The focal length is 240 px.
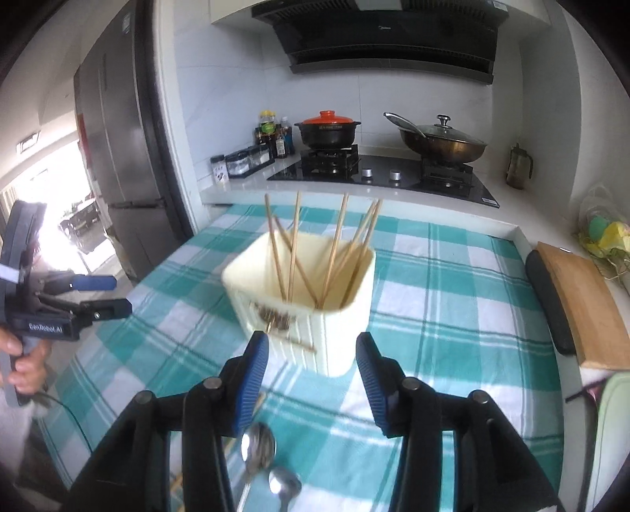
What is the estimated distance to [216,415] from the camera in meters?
0.066

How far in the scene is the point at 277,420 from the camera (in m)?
0.250

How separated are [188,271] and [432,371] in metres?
0.514

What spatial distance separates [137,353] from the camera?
329mm

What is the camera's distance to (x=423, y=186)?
637 millimetres

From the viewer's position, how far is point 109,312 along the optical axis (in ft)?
0.501

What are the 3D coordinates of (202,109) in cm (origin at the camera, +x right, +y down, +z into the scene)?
(-40.6, -60.7, 68.5)

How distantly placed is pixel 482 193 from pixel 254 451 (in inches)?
33.39

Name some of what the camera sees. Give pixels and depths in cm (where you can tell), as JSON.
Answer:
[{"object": "wooden board", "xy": [579, 299]}, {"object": "red-lidded pot", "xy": [327, 132], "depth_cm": 74.3}, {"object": "holder box", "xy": [339, 339], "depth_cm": 24.3}, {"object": "hob", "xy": [378, 173], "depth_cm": 74.1}, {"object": "fridge", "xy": [118, 158], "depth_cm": 79.6}, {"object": "lidded wok", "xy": [443, 142], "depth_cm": 55.9}]

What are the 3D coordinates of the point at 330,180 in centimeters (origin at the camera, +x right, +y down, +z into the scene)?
(6.0, -28.2, 70.9)

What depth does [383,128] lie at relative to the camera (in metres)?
0.933

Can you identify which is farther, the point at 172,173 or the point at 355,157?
the point at 355,157

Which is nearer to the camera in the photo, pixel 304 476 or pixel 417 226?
pixel 304 476

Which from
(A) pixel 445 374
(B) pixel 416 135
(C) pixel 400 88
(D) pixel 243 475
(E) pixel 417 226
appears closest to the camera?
(D) pixel 243 475

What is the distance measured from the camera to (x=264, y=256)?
1.088ft

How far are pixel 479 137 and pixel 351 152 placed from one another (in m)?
0.613

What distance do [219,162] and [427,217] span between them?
71.5 cm

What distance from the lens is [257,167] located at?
929 millimetres
